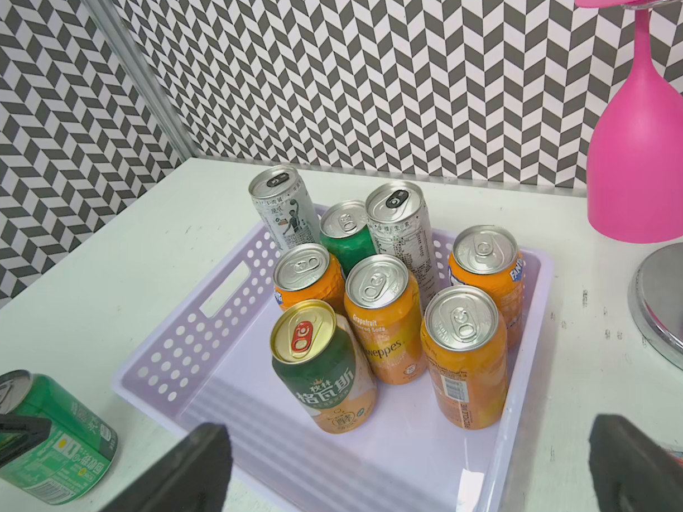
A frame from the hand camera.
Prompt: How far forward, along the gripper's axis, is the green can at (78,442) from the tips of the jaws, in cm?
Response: 15 centimeters

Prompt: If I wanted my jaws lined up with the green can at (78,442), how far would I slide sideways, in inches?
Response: 11 inches to the left

